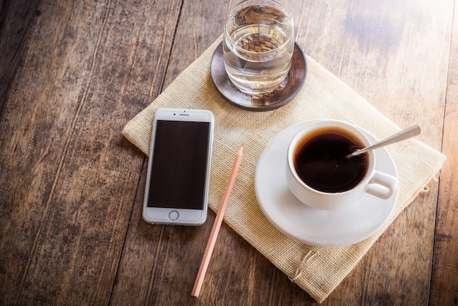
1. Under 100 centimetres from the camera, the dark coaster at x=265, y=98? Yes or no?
Yes.
